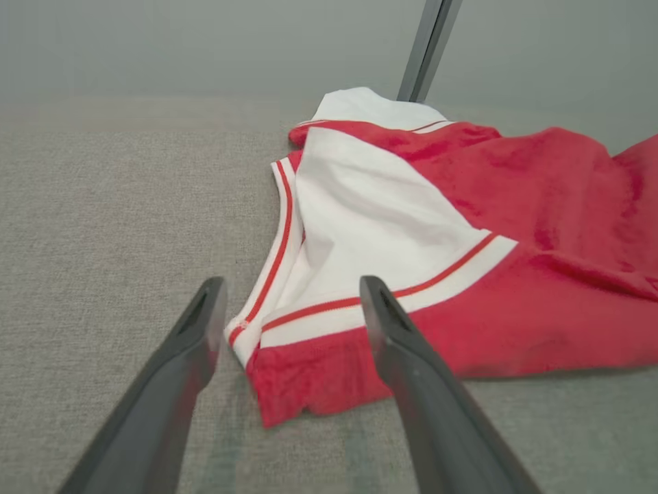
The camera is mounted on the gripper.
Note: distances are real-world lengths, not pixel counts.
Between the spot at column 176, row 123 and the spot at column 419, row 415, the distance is 310 millimetres.
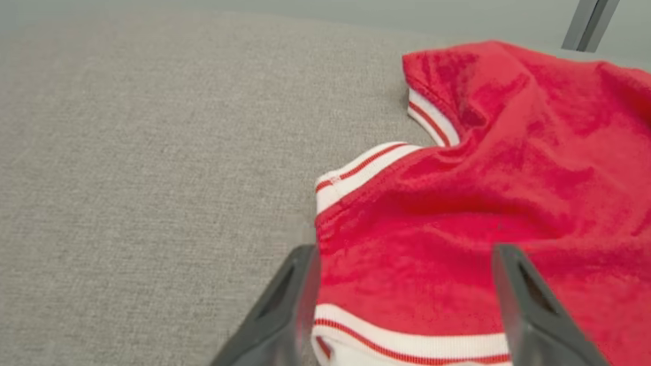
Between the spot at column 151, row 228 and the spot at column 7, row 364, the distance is 72 millimetres.
